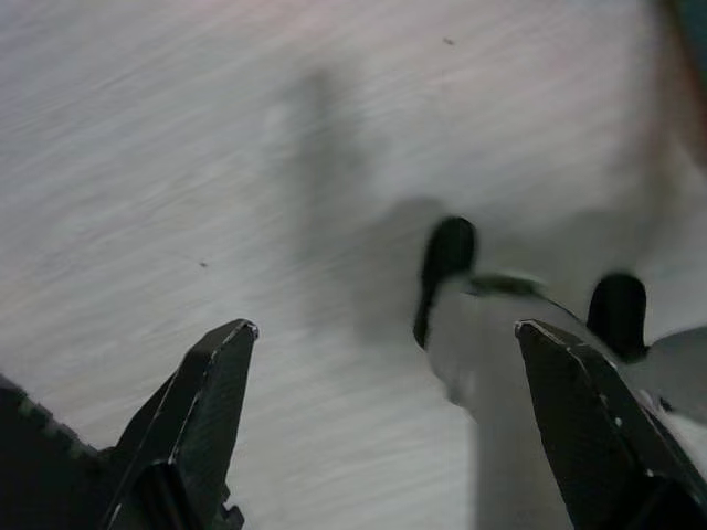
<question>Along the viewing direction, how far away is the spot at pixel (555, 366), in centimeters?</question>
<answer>9.5 cm</answer>
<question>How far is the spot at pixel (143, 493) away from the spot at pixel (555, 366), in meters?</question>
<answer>0.080 m</answer>
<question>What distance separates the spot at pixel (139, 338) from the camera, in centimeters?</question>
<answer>74.8 cm</answer>
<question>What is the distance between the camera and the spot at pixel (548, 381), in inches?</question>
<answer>3.9 in</answer>
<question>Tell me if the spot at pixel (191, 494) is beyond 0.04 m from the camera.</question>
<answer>yes</answer>
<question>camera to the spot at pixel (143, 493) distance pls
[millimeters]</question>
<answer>66 mm</answer>
